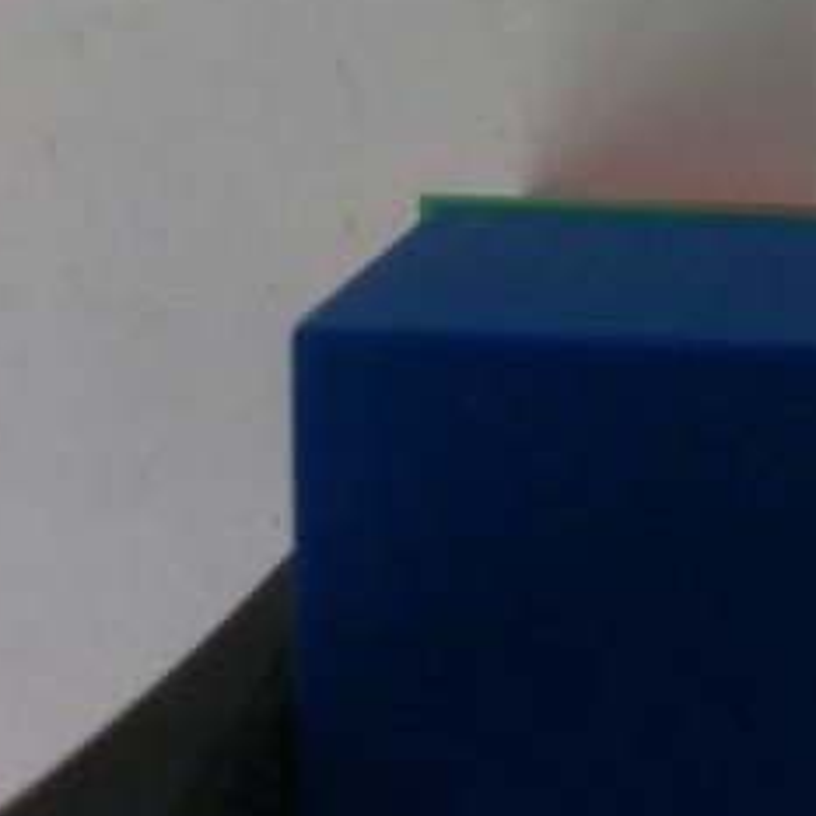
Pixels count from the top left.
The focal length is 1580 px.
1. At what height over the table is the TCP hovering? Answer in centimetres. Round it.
15
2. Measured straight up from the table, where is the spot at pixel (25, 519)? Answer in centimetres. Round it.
0
